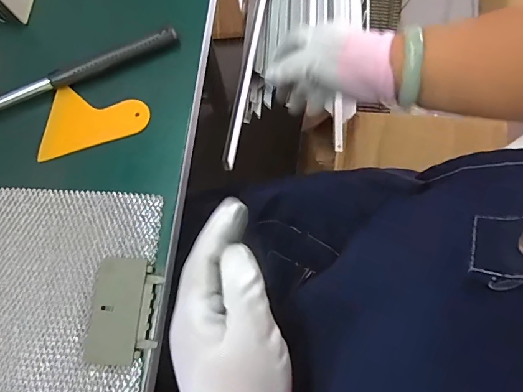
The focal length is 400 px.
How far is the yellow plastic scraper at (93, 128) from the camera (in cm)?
40.2
